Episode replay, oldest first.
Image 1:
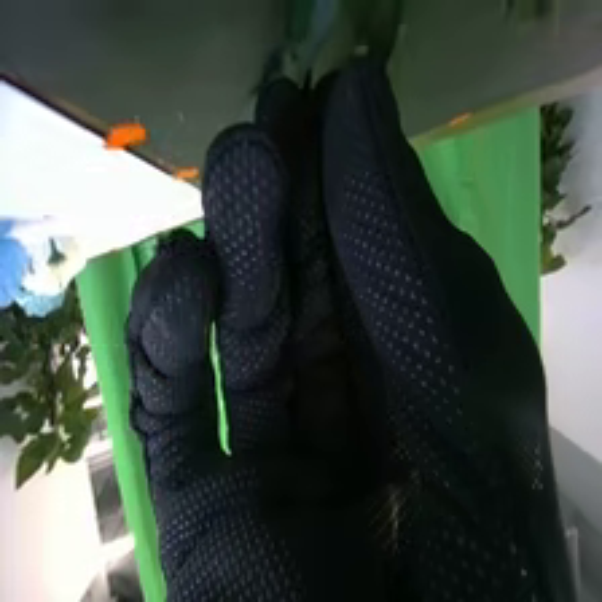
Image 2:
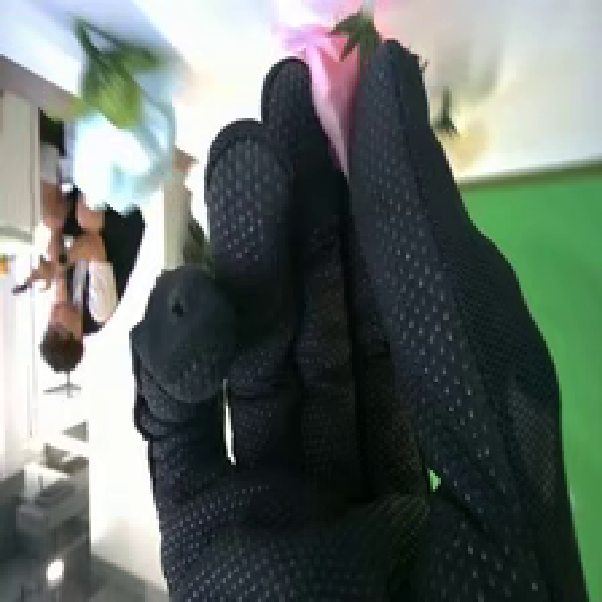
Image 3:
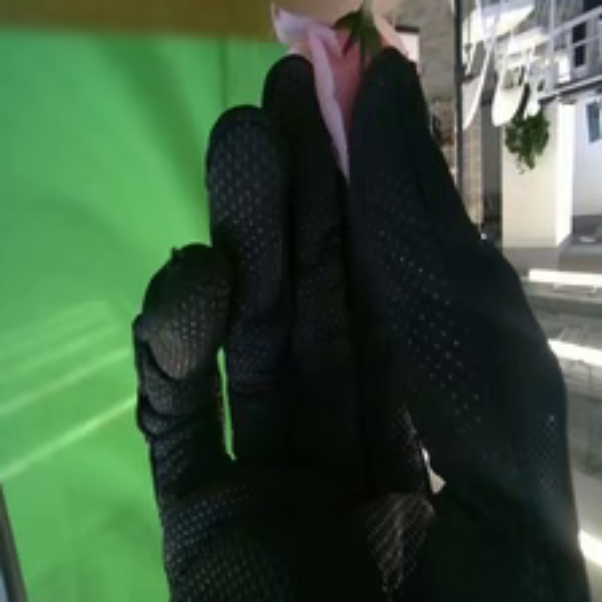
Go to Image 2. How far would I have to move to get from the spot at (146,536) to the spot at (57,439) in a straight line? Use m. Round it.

3.0m

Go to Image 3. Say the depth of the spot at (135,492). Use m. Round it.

1.1m

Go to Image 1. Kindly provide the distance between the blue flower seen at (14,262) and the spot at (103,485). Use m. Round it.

4.0m

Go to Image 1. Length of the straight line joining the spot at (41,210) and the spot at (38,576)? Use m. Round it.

3.3m

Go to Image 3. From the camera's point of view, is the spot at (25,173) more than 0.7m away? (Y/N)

Y

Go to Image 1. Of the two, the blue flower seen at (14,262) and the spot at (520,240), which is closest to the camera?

The blue flower seen at (14,262)

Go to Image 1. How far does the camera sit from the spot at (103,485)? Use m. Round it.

3.4m

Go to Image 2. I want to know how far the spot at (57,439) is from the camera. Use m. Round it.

4.8m

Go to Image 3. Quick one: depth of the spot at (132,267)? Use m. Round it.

1.1m

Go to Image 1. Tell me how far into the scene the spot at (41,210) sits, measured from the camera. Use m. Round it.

0.2m

